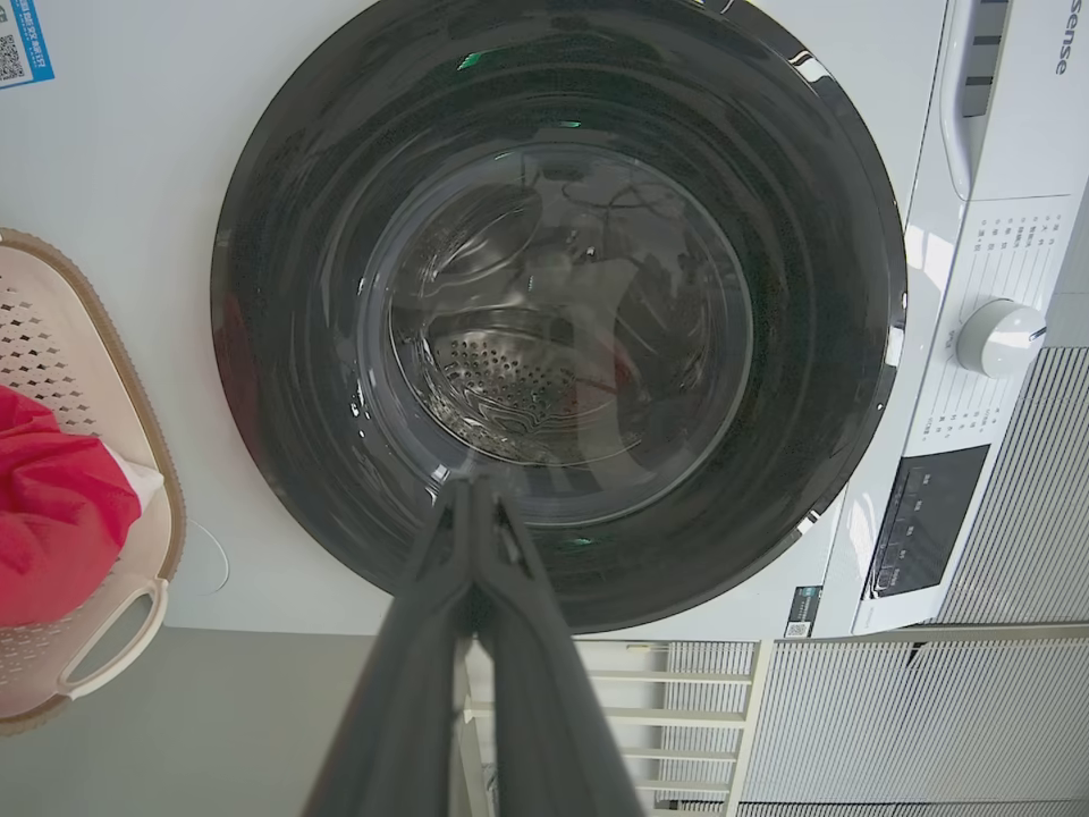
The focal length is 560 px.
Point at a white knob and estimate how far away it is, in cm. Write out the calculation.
Position in the image: (1002, 336)
Edge pixels: (963, 325), (1037, 351)
Apparent size = √((1037 - 963)² + (351 - 325)²) = 78 px
Physical size ≈ 4.8 cm
Distance from the camera = focal length × physical size / apparent size = 560 × 4.8 / 78 = 34.5 cm
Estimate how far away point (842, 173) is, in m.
0.305
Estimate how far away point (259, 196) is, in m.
0.340
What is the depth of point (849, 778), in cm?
150.1
